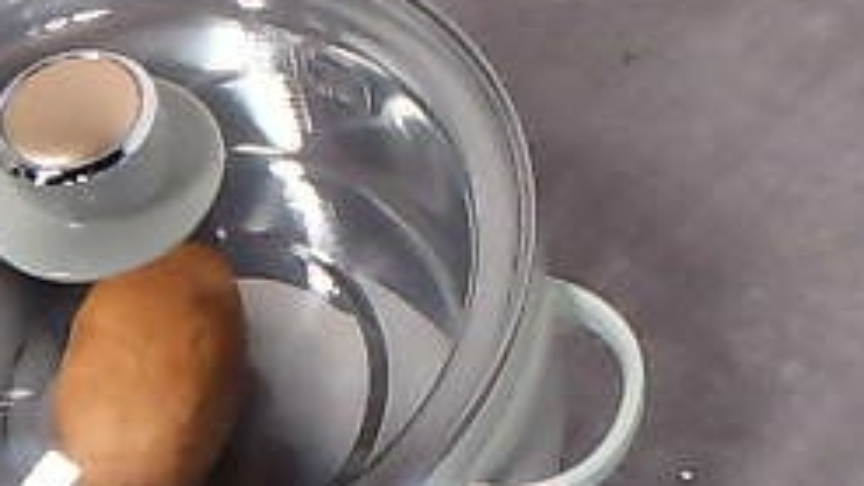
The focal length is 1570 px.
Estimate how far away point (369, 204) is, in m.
0.533
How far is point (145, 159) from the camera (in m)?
0.402
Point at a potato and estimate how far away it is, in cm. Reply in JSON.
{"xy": [148, 400], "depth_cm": 46.1}
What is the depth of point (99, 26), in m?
0.512
